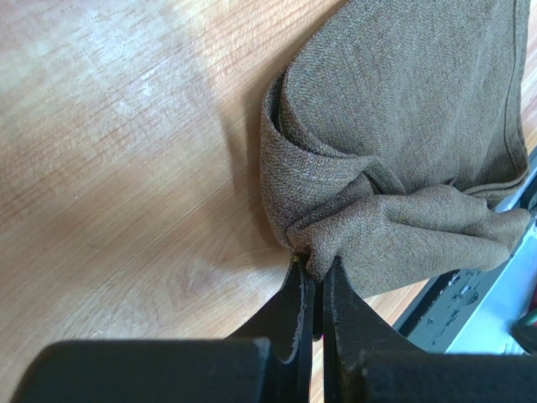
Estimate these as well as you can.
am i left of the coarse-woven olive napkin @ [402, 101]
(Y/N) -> Y
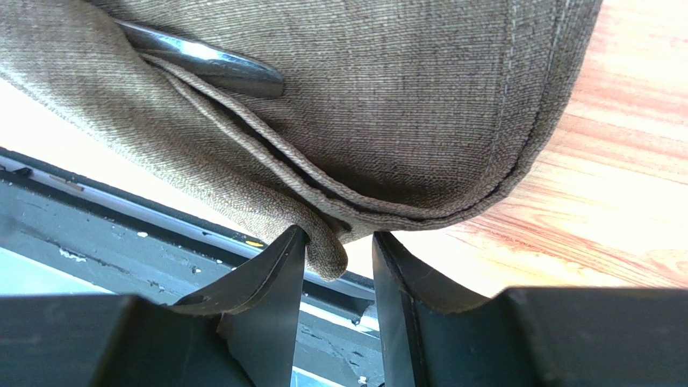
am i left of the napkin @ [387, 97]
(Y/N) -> Y
